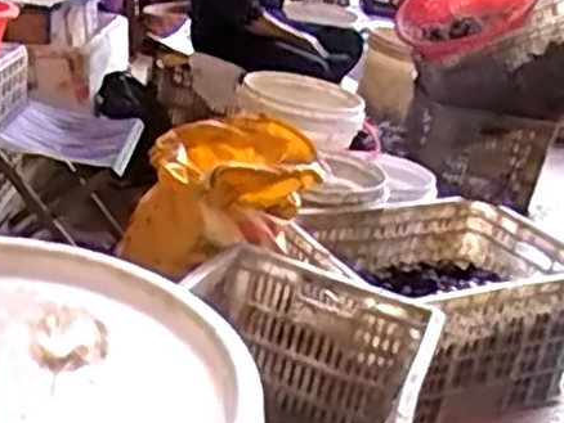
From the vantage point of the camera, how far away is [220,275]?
4.874 ft

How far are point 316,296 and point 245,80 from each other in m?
0.94

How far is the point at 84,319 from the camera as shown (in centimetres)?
87.9

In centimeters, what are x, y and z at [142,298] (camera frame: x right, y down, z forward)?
(-13.6, 8.5, 85.0)

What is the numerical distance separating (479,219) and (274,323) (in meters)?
0.67

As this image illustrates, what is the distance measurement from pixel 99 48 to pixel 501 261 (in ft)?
4.05

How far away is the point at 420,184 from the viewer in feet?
7.01

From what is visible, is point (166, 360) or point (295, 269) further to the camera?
point (295, 269)

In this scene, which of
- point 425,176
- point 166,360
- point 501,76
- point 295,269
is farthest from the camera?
point 501,76

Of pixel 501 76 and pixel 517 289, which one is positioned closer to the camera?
pixel 517 289

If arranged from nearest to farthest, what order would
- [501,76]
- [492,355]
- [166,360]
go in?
1. [166,360]
2. [492,355]
3. [501,76]

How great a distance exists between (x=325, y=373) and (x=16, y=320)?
675 mm

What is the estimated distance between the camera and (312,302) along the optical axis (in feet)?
4.64

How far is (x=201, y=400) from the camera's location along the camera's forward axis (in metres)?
0.84

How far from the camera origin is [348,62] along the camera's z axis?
2633mm

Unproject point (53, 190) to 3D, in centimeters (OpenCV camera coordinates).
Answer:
(-47.9, -4.4, 181.5)

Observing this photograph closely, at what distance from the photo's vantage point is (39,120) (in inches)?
74.51

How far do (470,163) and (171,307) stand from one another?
2185 mm

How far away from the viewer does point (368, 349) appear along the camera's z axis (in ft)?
4.65

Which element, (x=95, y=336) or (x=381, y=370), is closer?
(x=95, y=336)

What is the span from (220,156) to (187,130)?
8.2cm

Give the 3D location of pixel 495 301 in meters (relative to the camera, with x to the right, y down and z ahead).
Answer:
(0.360, 0.154, 1.547)

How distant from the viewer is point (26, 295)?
0.88 metres
